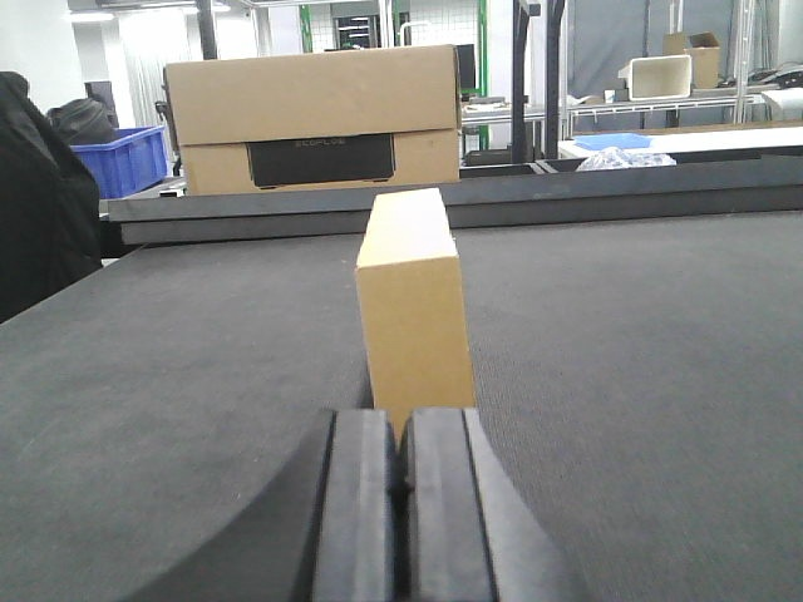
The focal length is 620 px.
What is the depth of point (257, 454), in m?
0.43
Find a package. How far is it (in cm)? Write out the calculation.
Location: (414, 302)
Endpoints: (361, 319), (465, 307)
Apparent size = √((465 − 361)² + (319 − 307)²) = 105 px
Real size ≈ 5.2 cm
Depth = focal length × real size ÷ apparent size = 620 × 5.2 ÷ 105 = 30.7 cm
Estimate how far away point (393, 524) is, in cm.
8.4
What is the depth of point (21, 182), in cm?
113.6
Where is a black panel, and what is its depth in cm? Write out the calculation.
Location: (321, 159)
Endpoints: (250, 165), (393, 156)
Apparent size = √((393 − 250)² + (165 − 156)²) = 143 px
Real size ≈ 24.2 cm
Depth = focal length × real size ÷ apparent size = 620 × 24.2 ÷ 143 = 104.9 cm
